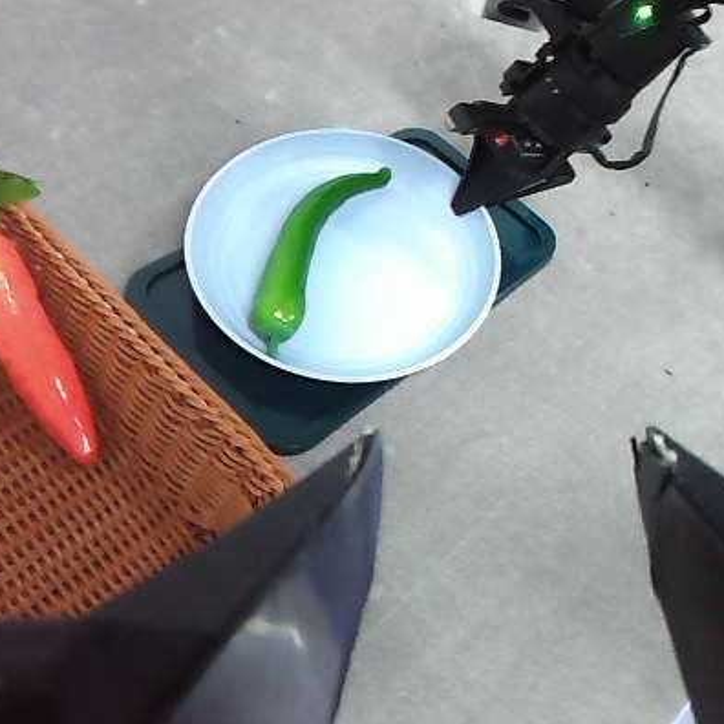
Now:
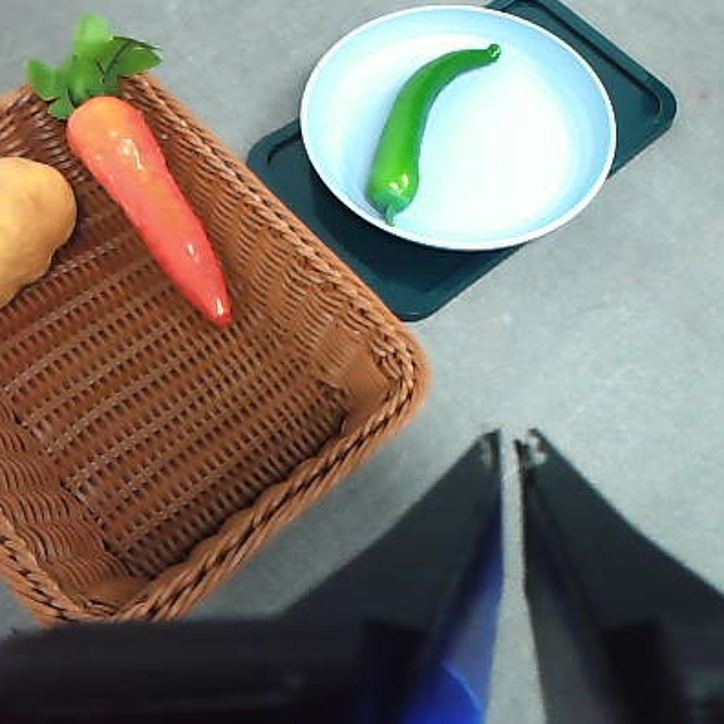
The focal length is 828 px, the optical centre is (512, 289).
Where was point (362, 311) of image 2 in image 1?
[239, 449]
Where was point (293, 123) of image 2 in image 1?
[176, 252]
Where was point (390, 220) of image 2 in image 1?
[273, 351]
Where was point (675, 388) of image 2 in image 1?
[556, 518]
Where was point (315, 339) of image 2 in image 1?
[187, 478]
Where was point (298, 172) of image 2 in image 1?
[180, 302]
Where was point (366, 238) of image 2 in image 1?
[248, 370]
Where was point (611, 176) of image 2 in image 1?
[495, 306]
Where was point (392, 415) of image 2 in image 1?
hidden
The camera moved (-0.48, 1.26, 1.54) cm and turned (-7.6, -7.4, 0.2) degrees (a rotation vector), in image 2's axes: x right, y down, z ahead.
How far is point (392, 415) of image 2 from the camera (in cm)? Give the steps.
In image 1: hidden, so can't triangulate
Depth ≈ 39.4 cm
